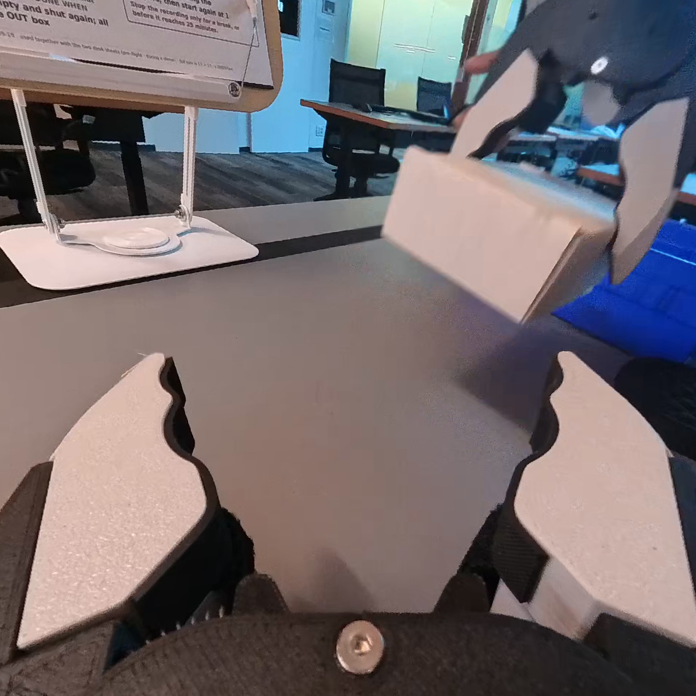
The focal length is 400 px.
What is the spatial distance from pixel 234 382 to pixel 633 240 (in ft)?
0.86

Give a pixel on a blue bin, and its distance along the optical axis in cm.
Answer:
(672,291), 35.6 cm

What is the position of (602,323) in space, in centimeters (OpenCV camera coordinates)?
(27.2, -2.3, 41.7)

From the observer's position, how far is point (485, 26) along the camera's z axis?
401.1cm

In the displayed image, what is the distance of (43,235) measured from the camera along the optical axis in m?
0.45

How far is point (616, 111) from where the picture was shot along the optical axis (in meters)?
0.22

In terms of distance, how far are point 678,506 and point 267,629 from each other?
0.07 meters

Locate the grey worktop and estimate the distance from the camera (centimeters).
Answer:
(326, 359), 32.8 centimeters

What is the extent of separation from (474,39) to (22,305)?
4.98 metres

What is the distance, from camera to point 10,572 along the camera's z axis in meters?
0.06

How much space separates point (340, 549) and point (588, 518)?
14.9 centimetres

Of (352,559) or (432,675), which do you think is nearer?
(432,675)

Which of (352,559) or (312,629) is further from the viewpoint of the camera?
(352,559)

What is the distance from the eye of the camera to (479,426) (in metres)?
0.28

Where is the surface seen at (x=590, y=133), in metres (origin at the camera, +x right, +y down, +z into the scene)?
(2.598, -2.247, 4.312)

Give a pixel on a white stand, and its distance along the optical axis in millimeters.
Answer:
[124, 250], 435 millimeters

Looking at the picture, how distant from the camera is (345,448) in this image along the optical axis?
24.6 cm

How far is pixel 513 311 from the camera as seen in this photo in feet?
0.67

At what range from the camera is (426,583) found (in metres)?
0.18

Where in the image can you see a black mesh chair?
(357,85)
